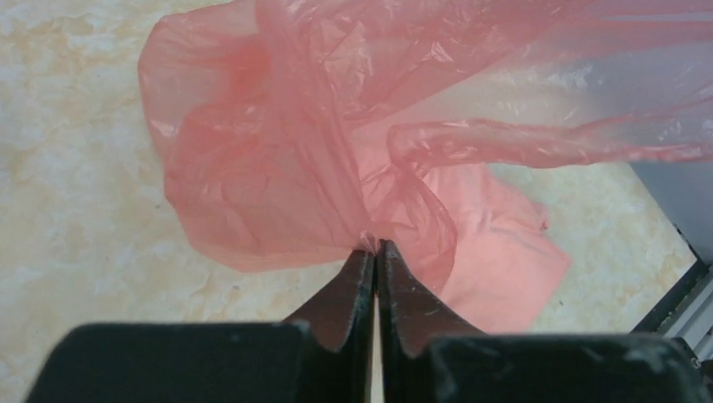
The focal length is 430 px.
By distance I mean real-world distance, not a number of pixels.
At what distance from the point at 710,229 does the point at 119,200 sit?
84.8 centimetres

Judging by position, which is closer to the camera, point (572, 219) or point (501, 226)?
point (501, 226)

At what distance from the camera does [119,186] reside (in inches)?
16.58

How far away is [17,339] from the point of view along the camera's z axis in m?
0.35

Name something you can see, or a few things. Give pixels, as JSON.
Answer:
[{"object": "film", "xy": [287, 146]}]

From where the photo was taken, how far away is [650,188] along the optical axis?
26.28 inches

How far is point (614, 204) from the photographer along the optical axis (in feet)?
2.05

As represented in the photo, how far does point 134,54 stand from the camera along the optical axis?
1.558 feet

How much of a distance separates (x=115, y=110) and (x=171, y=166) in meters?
0.10

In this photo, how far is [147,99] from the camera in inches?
17.35

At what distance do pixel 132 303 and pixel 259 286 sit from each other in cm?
11.0

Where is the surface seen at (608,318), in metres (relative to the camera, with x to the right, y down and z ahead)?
(0.330, 0.154, 0.546)

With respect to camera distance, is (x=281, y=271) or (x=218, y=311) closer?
(x=218, y=311)

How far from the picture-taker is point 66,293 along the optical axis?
14.82 inches

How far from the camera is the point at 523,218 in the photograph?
0.53 meters

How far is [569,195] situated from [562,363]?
64.1 centimetres

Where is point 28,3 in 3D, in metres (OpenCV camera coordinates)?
(-0.343, -0.208, 0.459)

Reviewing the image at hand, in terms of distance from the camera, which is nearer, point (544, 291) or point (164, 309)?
point (164, 309)
